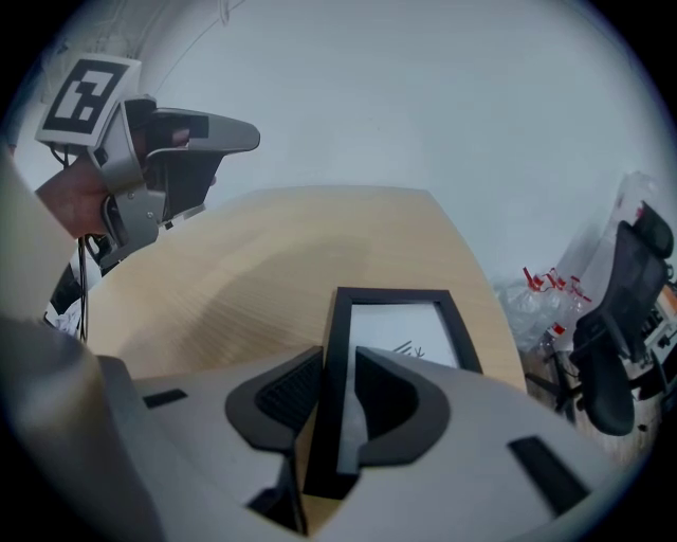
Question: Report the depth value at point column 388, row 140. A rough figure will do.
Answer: about 21 inches

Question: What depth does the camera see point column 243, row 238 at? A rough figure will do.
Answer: about 12 inches

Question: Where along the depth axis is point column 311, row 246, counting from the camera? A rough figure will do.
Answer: about 10 inches

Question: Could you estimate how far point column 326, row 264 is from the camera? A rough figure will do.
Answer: about 9 inches

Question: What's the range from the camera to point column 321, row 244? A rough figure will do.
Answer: about 10 inches

